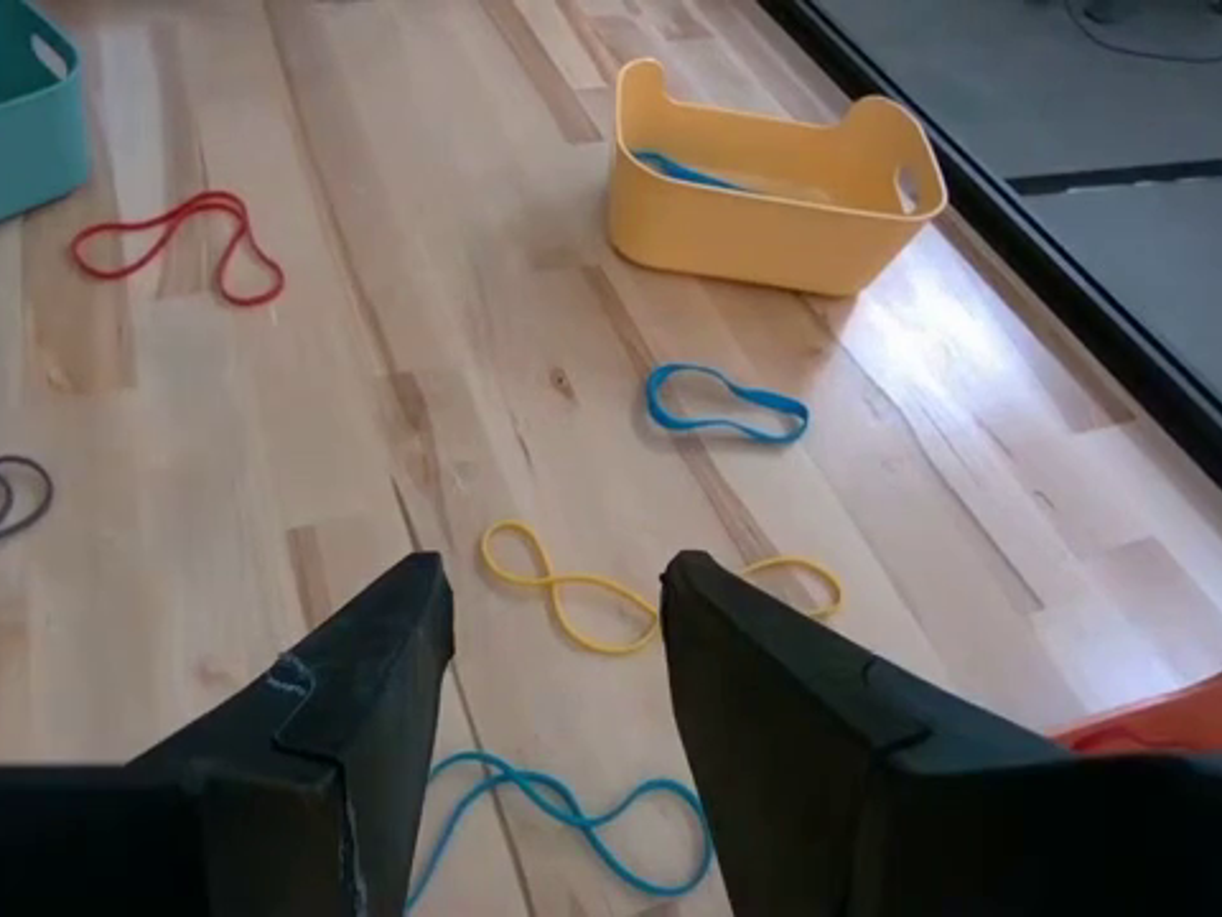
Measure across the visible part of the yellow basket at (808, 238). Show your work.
Real span ≈ 15.6 cm
Edges: (613, 157), (937, 211)
Span in the image = sqrt((937 - 613)^2 + (211 - 157)^2) = 328 px
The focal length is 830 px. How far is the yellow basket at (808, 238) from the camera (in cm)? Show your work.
Distance from the camera = focal length * real span / span in the image = 830 * 15.6 / 328 = 39.5 cm
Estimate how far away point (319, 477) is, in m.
0.319
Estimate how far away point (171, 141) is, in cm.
42.9
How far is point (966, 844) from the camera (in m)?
0.051
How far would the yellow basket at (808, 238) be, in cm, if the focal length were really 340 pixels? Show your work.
Distance from the camera = focal length * real span / span in the image = 340 * 15.6 / 328 = 16.2 cm
